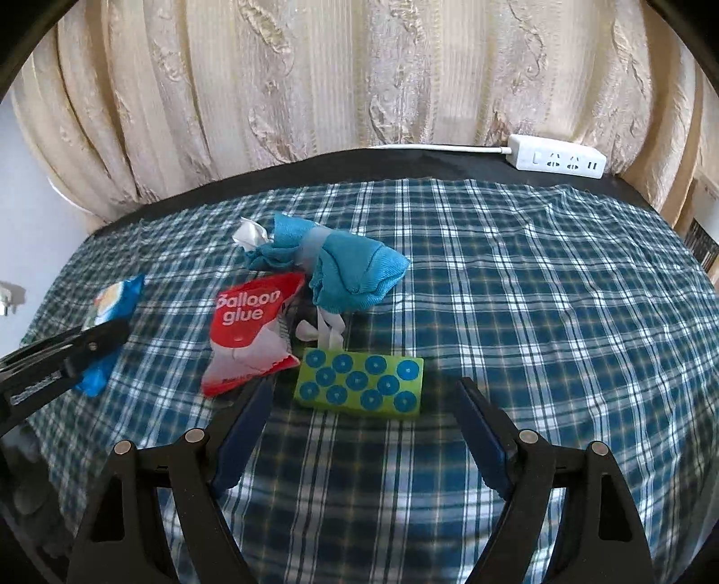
Operator: What's nearer the camera in this picture, the biscuit pack at (124, 302) or the white power strip at (557, 157)?
A. the biscuit pack
B. the white power strip
Robot: A. the biscuit pack
Operator: Which is closest to the camera between point (562, 196) and the glue packet at (252, 328)?
A. the glue packet at (252, 328)
B. point (562, 196)
Robot: A. the glue packet at (252, 328)
Operator: which is deeper the plaid tablecloth at (539, 315) or the green block at (362, 384)
A. the green block
B. the plaid tablecloth
Robot: B. the plaid tablecloth
